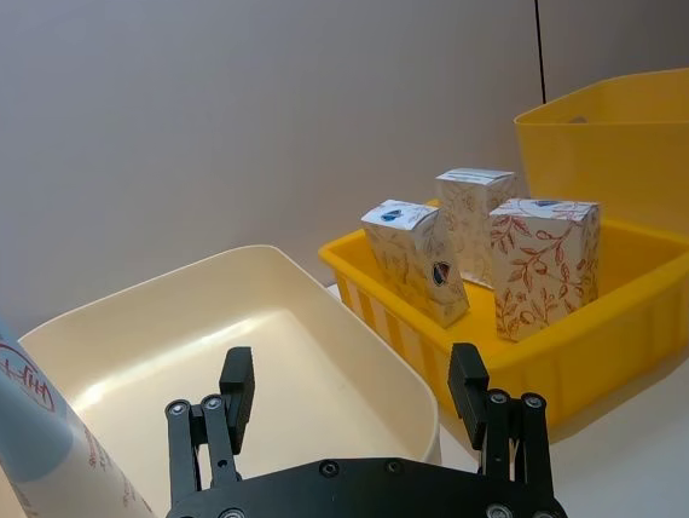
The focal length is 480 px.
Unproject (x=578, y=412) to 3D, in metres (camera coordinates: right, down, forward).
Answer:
(0.142, 0.093, 0.286)

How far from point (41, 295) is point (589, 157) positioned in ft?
1.678

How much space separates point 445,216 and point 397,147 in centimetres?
11.8

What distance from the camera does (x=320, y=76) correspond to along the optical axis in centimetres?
46.4

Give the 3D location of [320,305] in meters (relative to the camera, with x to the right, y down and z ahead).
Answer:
(-0.018, 0.035, 0.355)

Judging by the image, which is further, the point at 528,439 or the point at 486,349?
the point at 486,349

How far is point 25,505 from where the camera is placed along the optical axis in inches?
7.22

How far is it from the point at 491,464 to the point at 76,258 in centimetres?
40.5

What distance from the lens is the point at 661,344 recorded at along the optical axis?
11.73 inches

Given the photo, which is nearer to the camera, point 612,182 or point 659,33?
point 612,182

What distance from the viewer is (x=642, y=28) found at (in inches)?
24.15

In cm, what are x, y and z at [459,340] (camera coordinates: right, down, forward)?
(9.0, 6.4, 37.4)

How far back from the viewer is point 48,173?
39.4cm

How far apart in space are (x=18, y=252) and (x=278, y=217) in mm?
232

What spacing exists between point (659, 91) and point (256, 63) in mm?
453

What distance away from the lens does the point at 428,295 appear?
0.373 meters

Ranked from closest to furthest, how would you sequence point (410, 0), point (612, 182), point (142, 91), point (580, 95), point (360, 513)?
point (360, 513) → point (142, 91) → point (612, 182) → point (410, 0) → point (580, 95)

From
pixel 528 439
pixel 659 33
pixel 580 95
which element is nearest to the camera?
pixel 528 439

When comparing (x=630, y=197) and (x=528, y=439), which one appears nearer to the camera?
(x=528, y=439)

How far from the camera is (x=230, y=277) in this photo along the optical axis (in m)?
0.471

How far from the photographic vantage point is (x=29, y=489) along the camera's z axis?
180 millimetres

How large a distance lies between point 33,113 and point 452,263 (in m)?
0.356

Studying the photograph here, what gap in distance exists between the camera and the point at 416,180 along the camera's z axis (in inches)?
21.31
